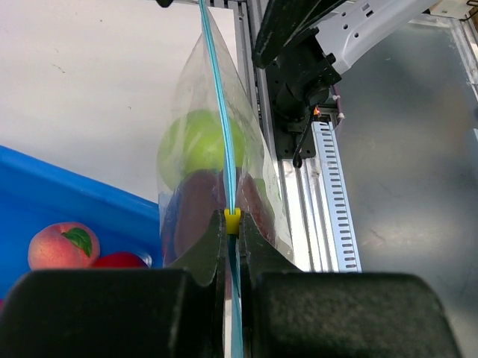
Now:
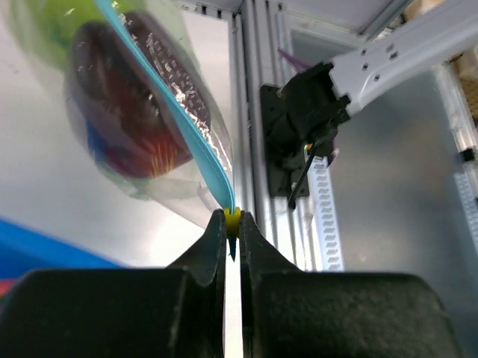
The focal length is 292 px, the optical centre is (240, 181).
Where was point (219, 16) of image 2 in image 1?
[226, 6]
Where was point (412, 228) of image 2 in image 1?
[425, 183]
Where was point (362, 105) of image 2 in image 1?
[349, 63]
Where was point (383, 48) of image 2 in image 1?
[360, 8]
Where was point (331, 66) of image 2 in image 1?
[317, 30]
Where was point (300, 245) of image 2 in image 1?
[308, 199]
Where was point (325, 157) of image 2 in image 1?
[331, 122]
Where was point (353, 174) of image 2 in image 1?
[360, 135]
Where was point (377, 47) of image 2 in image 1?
[354, 8]
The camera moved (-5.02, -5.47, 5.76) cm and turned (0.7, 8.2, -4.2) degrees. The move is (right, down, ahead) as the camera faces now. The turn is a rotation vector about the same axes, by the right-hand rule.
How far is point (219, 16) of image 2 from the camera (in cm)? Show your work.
In image 1: (226, 6)
Lens distortion: small
With the camera's turn undone = (226, 6) rotated by (-0.7, -8.2, 4.2) degrees = (197, 6)
Parallax in x = 197 - 219 = -22 px
Pixels from centre = 197 - 240 = -43 px
Depth = (focal length * move right - pixels from centre * move ahead) / parallax = (292 * (-5.02) - (-43) * 5.76) / (-22) = (-1465.84 - (-247.68)) / (-22) = -1218.16 / (-22) = 55.4 cm
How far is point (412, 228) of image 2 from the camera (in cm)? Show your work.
In image 1: (425, 183)
Lens distortion: small
With the camera's turn undone = (425, 183) rotated by (-0.7, -8.2, 4.2) degrees = (370, 197)
Parallax in x = 370 - 412 = -42 px
Pixels from centre = 370 - 240 = 130 px
Depth = (focal length * move right - pixels from centre * move ahead) / parallax = (292 * (-5.02) - 130 * 5.76) / (-42) = (-1465.84 - 748.8) / (-42) = -2214.64 / (-42) = 52.7 cm
